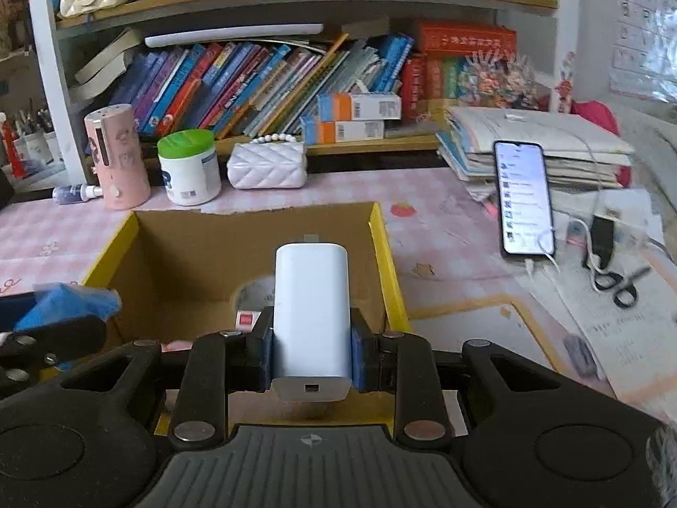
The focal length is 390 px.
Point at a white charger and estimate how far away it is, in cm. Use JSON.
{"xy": [311, 316], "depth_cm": 11.4}
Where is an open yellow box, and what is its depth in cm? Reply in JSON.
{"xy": [389, 264], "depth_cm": 27.4}
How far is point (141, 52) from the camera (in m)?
0.639
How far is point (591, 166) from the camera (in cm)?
45.5
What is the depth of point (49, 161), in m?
0.810
